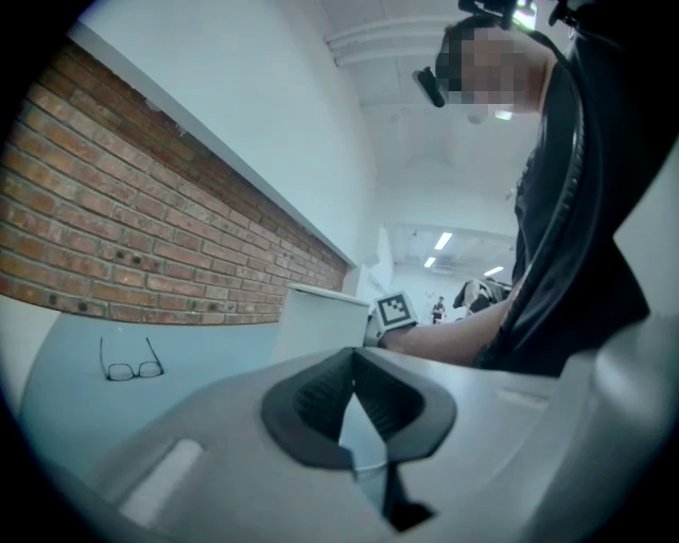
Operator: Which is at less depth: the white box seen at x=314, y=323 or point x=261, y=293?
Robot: The white box seen at x=314, y=323.
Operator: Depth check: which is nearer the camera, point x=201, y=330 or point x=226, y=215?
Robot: Point x=201, y=330.
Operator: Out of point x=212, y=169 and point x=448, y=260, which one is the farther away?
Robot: Point x=448, y=260.
